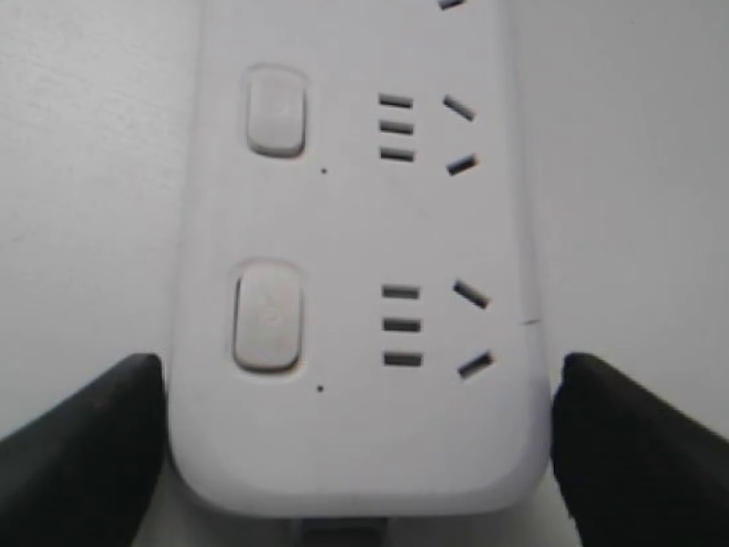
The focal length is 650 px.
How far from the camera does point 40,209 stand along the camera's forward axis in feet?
0.462

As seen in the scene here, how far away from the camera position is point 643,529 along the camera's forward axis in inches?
2.92

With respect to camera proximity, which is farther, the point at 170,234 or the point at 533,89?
the point at 533,89

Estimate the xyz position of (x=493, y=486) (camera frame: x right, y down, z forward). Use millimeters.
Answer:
(22, 37, 116)

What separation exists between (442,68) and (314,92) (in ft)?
0.100

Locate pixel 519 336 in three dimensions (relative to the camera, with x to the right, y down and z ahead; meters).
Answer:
(0.030, 0.012, 0.126)

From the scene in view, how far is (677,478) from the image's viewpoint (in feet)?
0.254

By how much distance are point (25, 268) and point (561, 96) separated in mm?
147

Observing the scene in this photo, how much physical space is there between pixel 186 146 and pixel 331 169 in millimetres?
45

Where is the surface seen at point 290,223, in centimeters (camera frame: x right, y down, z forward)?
(-1.4, -0.9, 12.2)

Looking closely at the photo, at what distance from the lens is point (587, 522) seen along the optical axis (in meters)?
0.090

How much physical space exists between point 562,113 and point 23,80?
0.461 ft

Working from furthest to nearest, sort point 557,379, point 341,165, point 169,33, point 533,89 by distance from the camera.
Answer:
point 533,89 → point 169,33 → point 341,165 → point 557,379

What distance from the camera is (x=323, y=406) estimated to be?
0.113m

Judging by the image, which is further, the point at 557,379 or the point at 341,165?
the point at 341,165

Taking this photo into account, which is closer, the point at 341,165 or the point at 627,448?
the point at 627,448

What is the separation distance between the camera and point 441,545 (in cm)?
14.0

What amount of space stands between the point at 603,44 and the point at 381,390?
5.64 inches

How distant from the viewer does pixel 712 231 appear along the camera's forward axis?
0.189 metres

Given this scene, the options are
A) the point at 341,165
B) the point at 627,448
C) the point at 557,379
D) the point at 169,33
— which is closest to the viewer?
the point at 627,448

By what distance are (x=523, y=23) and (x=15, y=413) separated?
16.8 centimetres

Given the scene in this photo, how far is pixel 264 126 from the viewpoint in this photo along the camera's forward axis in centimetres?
12.7

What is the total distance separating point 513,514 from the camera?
146 mm
